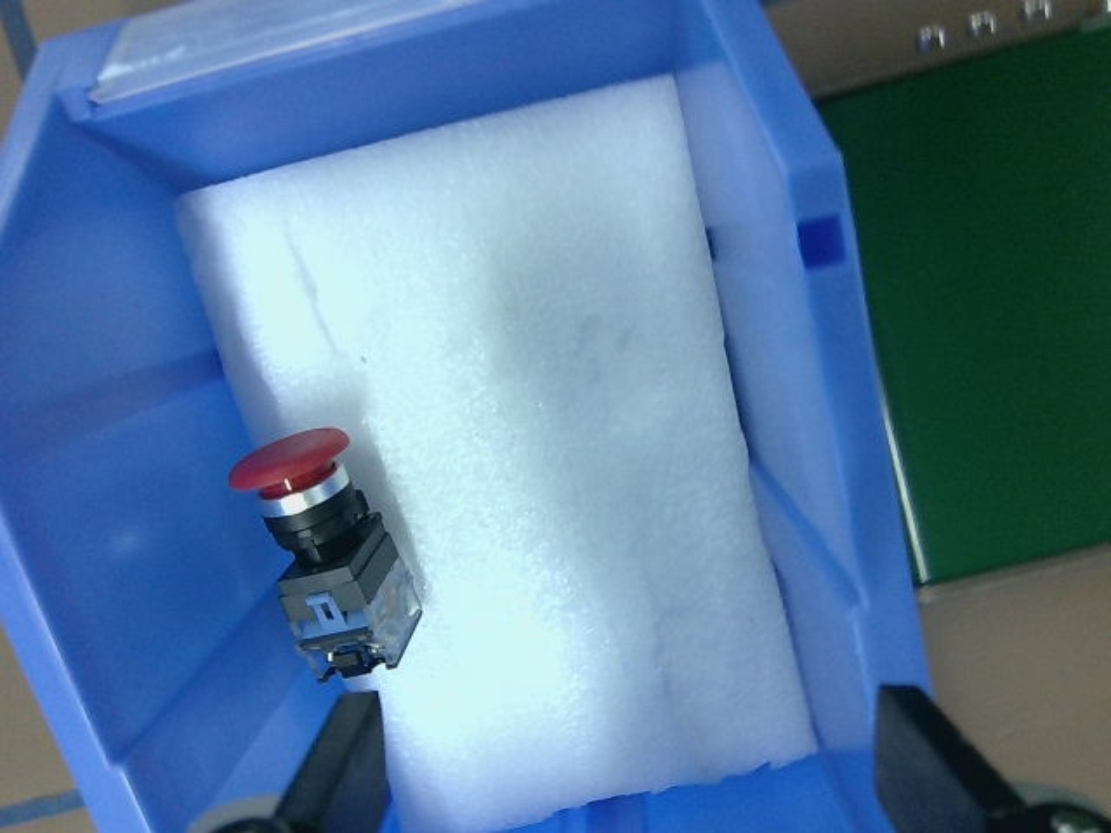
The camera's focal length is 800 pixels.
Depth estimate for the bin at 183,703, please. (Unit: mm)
224 millimetres.
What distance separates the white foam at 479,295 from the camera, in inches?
10.2 inches.
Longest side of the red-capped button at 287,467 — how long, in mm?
37 millimetres.
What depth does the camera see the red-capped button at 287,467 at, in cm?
24.2 centimetres.
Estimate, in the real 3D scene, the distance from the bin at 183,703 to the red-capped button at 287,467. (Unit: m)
0.071 metres.
